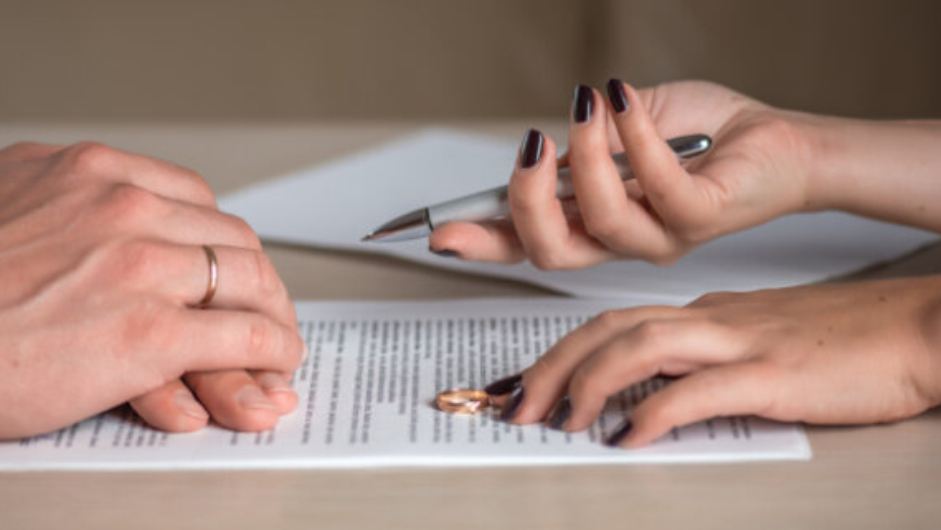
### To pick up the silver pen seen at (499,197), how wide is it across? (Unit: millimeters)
10 mm

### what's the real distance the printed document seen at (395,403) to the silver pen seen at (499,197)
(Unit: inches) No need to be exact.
5 in

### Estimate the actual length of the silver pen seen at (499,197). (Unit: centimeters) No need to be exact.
14 cm

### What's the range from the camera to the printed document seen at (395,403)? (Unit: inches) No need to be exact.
26 in

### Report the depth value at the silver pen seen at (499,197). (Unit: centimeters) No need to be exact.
75 cm

